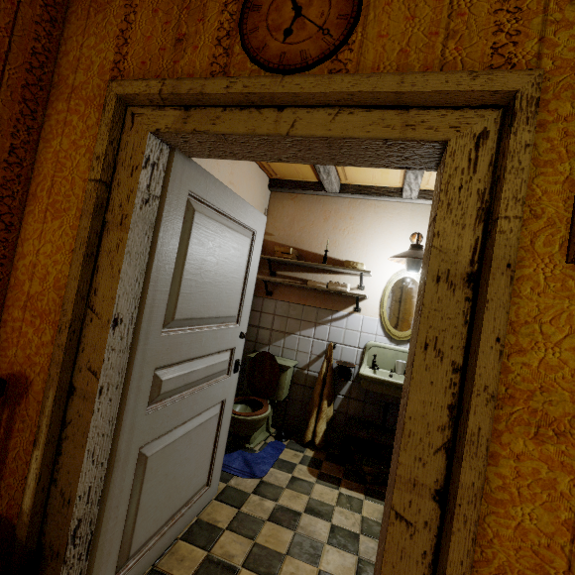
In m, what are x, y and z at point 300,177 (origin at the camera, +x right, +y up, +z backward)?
(0.16, 1.29, -3.69)

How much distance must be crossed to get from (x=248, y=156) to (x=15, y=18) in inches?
42.7

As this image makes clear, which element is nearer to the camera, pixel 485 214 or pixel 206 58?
pixel 485 214

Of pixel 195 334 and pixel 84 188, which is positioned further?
pixel 195 334

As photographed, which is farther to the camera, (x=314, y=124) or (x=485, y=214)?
(x=314, y=124)

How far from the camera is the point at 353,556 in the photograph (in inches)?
81.1

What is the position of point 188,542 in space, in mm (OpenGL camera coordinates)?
(-590, -1532, -1972)

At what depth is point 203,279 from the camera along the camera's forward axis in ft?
5.76

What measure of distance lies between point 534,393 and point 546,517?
1.03ft

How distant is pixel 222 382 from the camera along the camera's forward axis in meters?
2.19

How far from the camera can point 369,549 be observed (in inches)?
84.1

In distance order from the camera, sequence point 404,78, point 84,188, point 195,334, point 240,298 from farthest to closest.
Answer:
1. point 240,298
2. point 195,334
3. point 84,188
4. point 404,78

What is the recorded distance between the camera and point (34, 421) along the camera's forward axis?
1.35 m

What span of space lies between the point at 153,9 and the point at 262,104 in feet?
2.36

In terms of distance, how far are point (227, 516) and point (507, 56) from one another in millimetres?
2829

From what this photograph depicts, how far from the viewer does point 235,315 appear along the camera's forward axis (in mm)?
2202

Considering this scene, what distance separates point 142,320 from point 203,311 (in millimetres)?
466

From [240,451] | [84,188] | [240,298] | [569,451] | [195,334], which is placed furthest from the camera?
[240,451]

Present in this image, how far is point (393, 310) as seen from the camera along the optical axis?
3.44m

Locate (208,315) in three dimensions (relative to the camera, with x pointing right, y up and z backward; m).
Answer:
(-0.46, -0.16, -1.87)

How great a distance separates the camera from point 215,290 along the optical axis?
190cm

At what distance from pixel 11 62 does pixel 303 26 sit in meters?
1.20

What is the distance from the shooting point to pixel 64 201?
1383 millimetres
